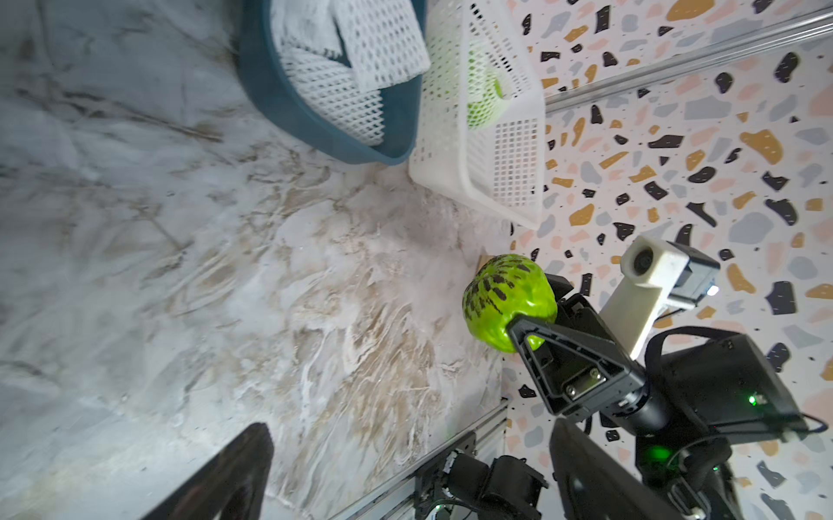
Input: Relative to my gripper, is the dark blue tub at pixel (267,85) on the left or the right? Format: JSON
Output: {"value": "left"}
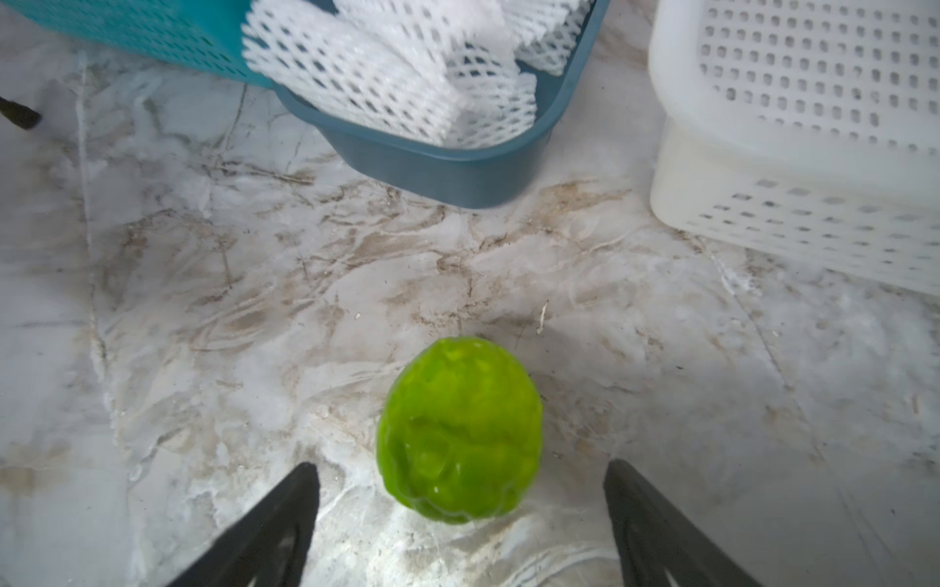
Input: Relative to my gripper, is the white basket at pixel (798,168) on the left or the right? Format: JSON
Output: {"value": "right"}
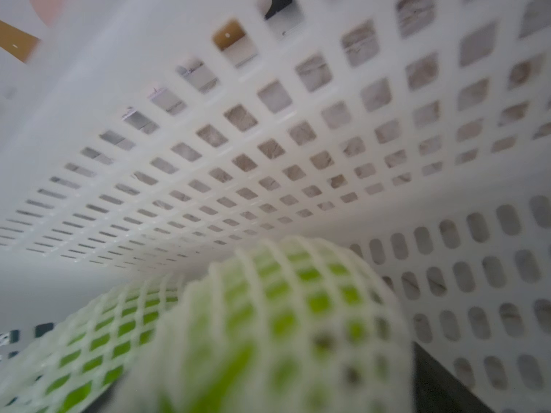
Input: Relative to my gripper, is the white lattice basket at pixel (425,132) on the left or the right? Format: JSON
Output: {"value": "right"}
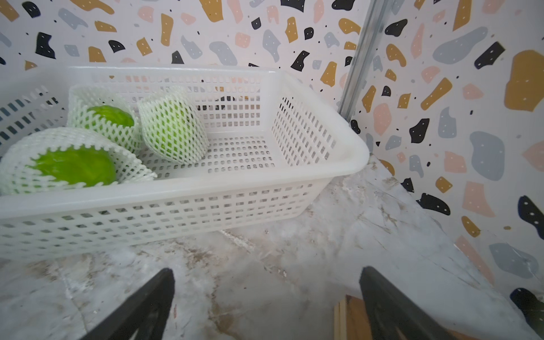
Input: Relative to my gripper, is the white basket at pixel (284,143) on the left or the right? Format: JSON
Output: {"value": "right"}
